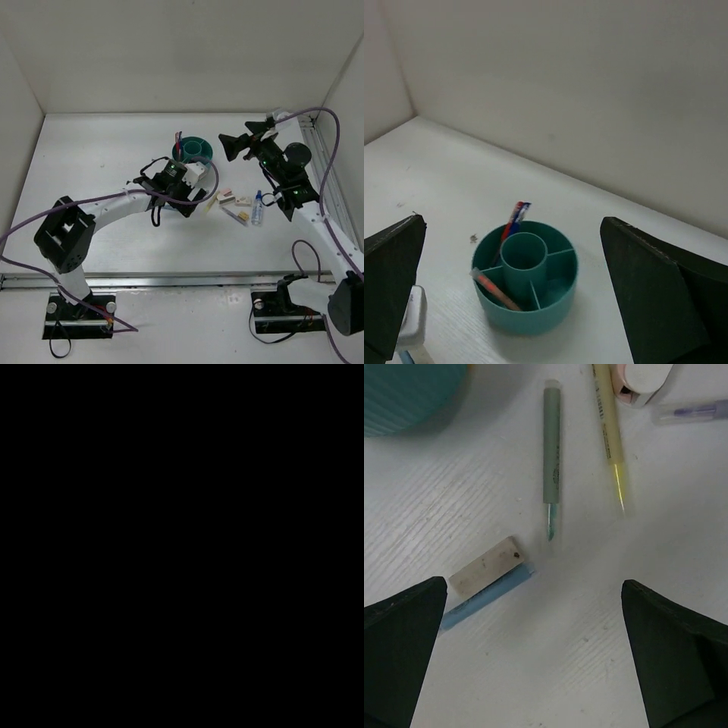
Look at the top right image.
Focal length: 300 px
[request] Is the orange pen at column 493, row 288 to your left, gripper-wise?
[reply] Yep.
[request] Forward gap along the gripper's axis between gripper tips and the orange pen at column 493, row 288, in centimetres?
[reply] 7.1 cm.
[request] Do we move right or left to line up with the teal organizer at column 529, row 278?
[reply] Right.
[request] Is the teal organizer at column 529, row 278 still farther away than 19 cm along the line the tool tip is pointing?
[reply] Nope.
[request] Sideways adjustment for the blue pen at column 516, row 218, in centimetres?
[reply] 0.7 cm to the right.
